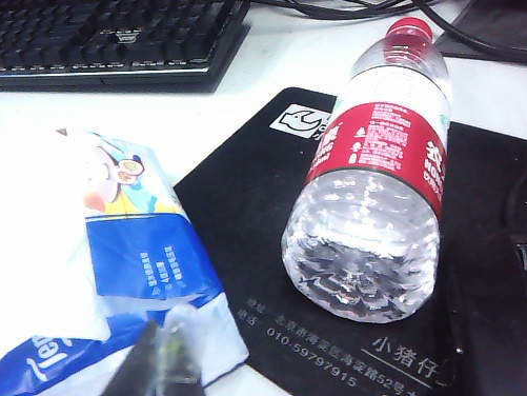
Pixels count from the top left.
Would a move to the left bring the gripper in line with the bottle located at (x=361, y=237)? No.
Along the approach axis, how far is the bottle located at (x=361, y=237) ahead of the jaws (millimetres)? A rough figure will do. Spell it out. Seventy-seven millimetres.
